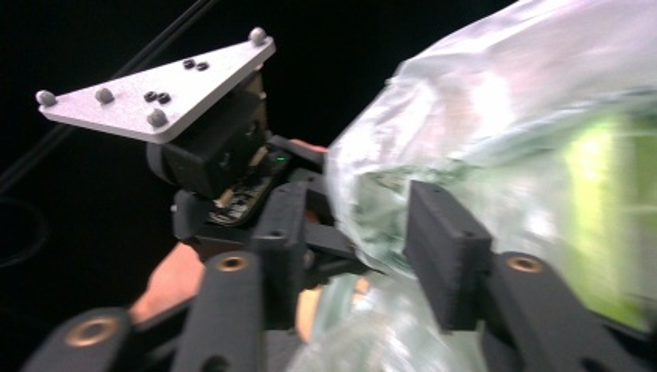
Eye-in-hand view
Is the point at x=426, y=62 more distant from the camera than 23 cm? Nope.
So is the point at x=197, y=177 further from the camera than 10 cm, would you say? Yep.
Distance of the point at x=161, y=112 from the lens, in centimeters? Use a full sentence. From where the picture was taken, the point at x=161, y=112 is about 10.6 cm away.
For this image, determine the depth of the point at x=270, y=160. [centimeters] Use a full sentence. The z-distance from the camera to the point at x=270, y=160 is 15.5 cm.
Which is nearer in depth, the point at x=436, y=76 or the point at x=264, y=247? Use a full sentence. In the depth comparison of the point at x=436, y=76 and the point at x=264, y=247, the closer one is the point at x=264, y=247.
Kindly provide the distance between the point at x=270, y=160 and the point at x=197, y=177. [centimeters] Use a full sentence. The straight-line distance between the point at x=270, y=160 and the point at x=197, y=177 is 3.8 cm.
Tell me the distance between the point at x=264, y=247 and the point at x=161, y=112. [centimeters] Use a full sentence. The Euclidean distance from the point at x=264, y=247 to the point at x=161, y=112 measures 6.1 cm.
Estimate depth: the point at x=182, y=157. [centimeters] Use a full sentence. From the lens, the point at x=182, y=157 is about 11.9 cm away.
